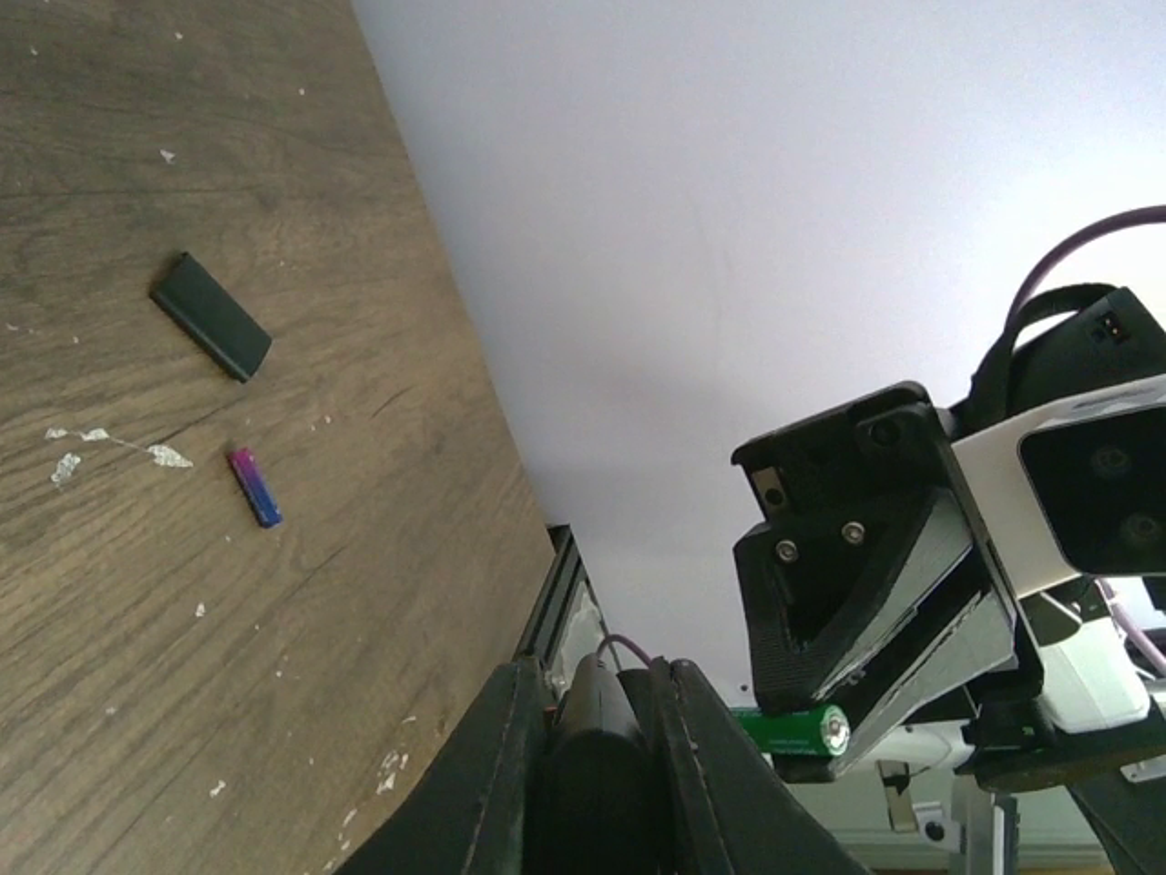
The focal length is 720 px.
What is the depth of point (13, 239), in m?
0.281
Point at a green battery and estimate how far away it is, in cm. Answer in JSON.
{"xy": [808, 733], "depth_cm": 15.1}
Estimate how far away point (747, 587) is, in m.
0.206
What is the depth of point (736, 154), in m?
0.671
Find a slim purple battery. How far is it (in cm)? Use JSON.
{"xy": [241, 460], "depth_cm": 36.3}
